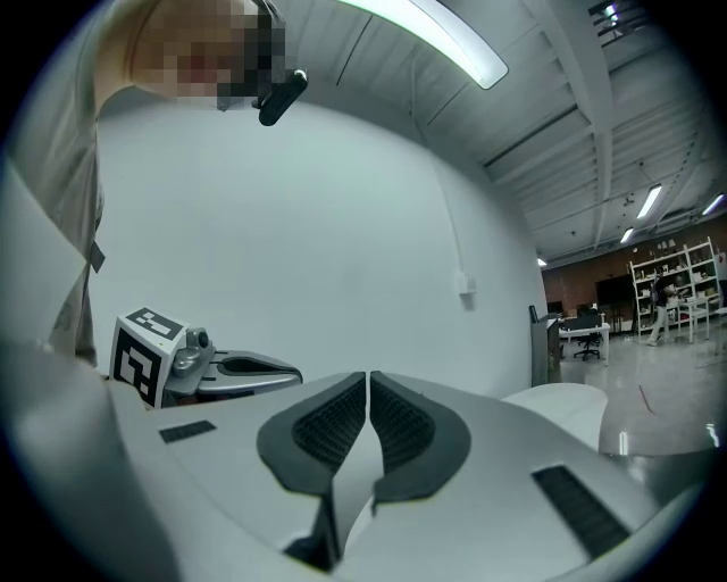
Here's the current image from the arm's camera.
What depth would a depth sensor at the camera report for the spot at (420, 271)? Use a full sentence.
=> The range from the camera to the spot at (420, 271) is 59.4 centimeters.
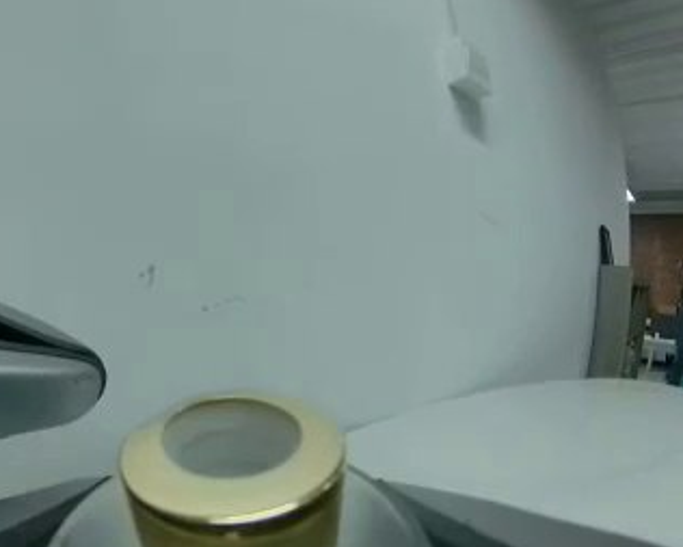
What depth would a depth sensor at the camera report for the spot at (390, 429)? Use a full sentence.
=> The range from the camera to the spot at (390, 429) is 44.9 centimeters.
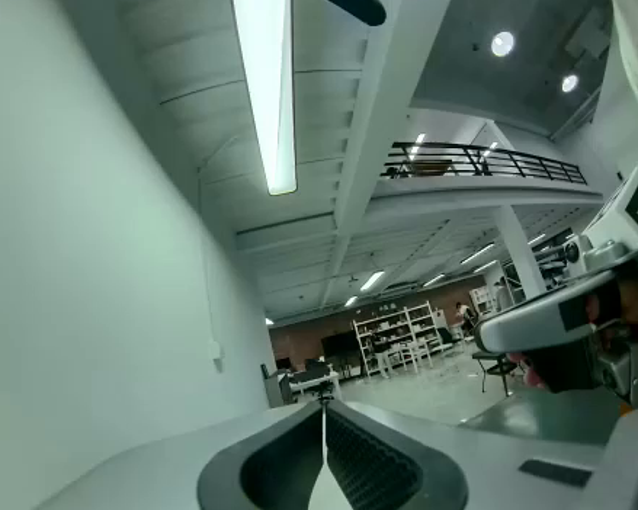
What depth would a depth sensor at the camera report for the spot at (279, 125)? Use a full sentence.
=> The range from the camera to the spot at (279, 125) is 103.2 centimeters.
